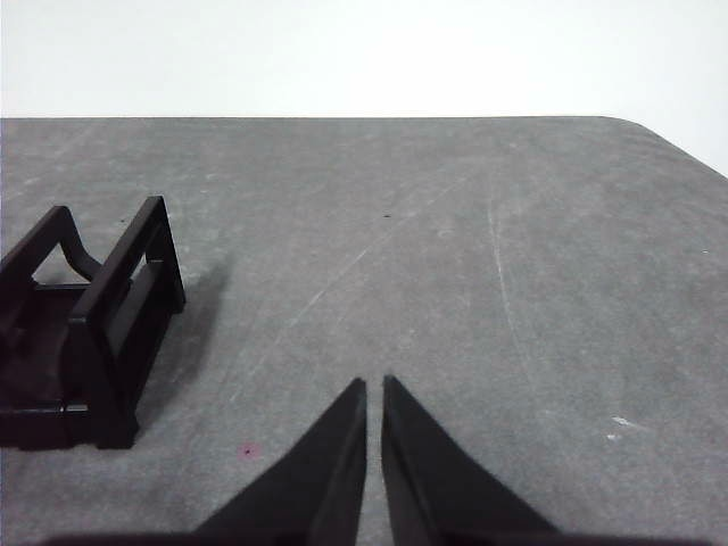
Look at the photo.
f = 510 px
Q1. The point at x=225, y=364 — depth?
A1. 295 mm

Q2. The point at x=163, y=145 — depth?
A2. 583 mm

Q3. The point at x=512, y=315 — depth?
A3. 338 mm

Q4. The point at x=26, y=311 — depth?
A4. 313 mm

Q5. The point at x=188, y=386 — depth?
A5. 281 mm

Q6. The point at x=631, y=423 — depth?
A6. 265 mm

